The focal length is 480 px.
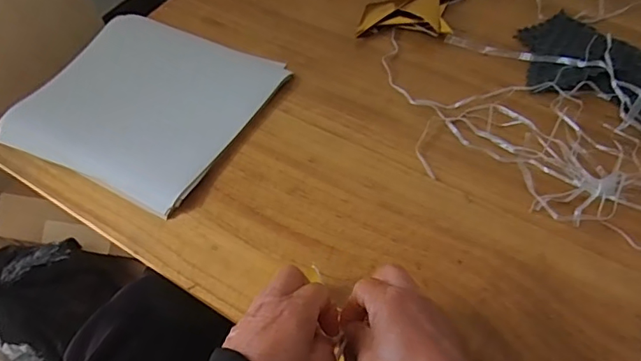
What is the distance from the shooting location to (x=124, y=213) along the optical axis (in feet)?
1.604

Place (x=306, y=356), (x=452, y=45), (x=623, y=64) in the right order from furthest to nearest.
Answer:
(x=452, y=45) > (x=623, y=64) > (x=306, y=356)

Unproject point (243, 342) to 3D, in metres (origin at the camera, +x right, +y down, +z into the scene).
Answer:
(-0.049, 0.103, 0.308)

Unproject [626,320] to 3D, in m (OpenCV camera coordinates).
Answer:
(0.249, 0.114, 0.373)

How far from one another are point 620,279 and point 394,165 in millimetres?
227

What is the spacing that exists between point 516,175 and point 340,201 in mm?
173

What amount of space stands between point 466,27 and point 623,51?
0.176 meters

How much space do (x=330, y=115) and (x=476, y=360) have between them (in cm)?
29.4

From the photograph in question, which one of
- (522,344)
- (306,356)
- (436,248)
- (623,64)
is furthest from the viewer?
(623,64)

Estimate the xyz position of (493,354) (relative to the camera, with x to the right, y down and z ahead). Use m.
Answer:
(0.139, 0.139, 0.374)

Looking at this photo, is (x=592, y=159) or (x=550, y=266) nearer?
(x=550, y=266)

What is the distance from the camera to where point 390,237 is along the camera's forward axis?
1.457 ft

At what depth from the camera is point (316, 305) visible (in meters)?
0.330

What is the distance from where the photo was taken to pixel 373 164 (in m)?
0.493

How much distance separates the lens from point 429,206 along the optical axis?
0.458m

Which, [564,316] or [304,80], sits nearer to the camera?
[564,316]

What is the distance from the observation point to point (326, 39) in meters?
0.612

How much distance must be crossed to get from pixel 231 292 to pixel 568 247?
0.991 feet

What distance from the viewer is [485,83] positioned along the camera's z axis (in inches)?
21.24

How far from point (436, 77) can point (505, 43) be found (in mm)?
98

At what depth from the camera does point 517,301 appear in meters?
0.395

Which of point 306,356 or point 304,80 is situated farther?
point 304,80

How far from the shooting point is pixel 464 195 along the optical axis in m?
0.460
